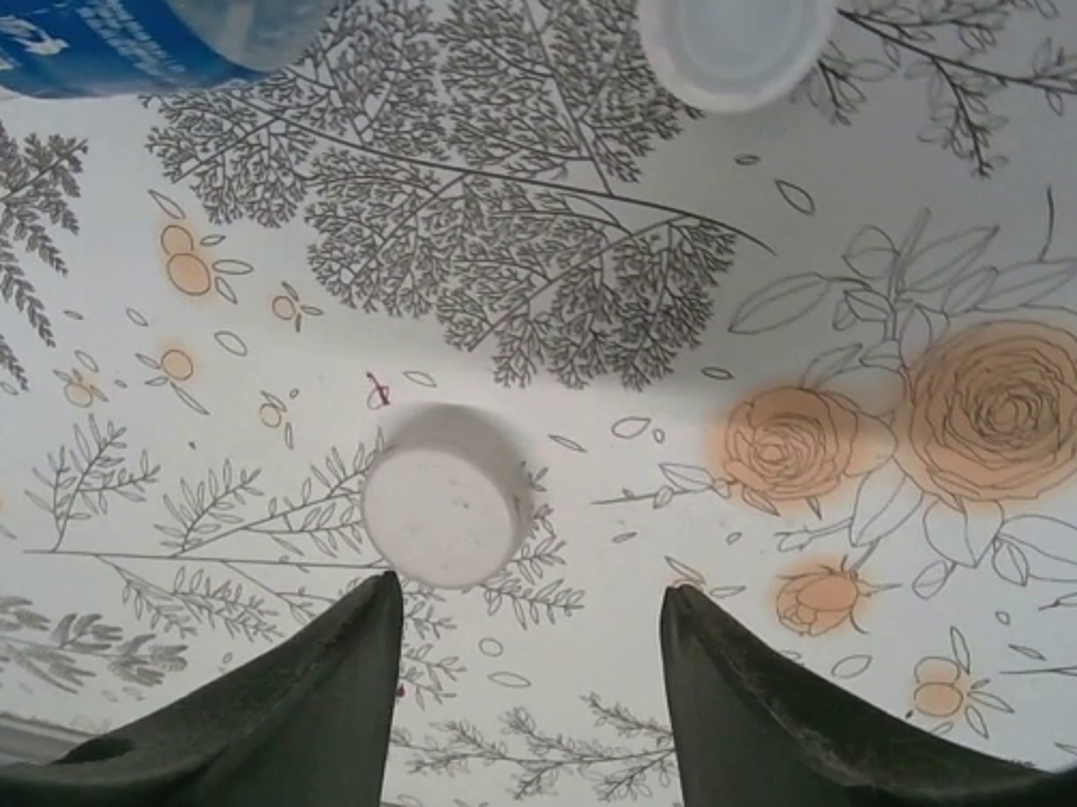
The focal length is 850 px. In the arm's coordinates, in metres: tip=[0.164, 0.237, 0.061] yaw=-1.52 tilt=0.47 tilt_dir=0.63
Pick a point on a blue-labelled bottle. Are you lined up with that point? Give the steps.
Blue-labelled bottle: at (89, 26)
Where the gripper would land: (595, 474)
Offset right in the image ≈ -0.066 m
Offset up in the image ≈ 0.089 m
Image right, in the arm's axes = (cos(yaw), sin(yaw)) = (cos(-1.52), sin(-1.52)) = (0.051, -0.999)
Image up, in the arm's axes = (-sin(yaw), cos(yaw)) = (0.999, 0.051)
Move = offset right × image right + offset up × image up = -0.066 × (0.051, -0.999) + 0.089 × (0.999, 0.051) = (0.086, 0.070) m
Target = tip + move = (0.164, 0.237) + (0.086, 0.070) = (0.250, 0.307) m
Length of the move = √(0.086² + 0.070²) = 0.111 m
Lined up (within 0.02 m)? 0.111 ≥ 0.02, so no
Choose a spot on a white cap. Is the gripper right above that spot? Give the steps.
White cap: at (447, 494)
Where the gripper would land: (595, 474)
Offset right in the image ≈ -0.031 m
Offset up in the image ≈ -0.002 m
Image right, in the arm's axes = (cos(yaw), sin(yaw)) = (cos(-1.52), sin(-1.52)) = (0.051, -0.999)
Image up, in the arm's axes = (-sin(yaw), cos(yaw)) = (0.999, 0.051)
Move = offset right × image right + offset up × image up = -0.031 × (0.051, -0.999) + (-0.002) × (0.999, 0.051) = (-0.004, 0.031) m
Target = tip + move = (0.164, 0.237) + (-0.004, 0.031) = (0.160, 0.268) m
Length of the move = √((-0.004)² + 0.031²) = 0.031 m
Lined up (within 0.02 m)? 0.031 ≥ 0.02, so no
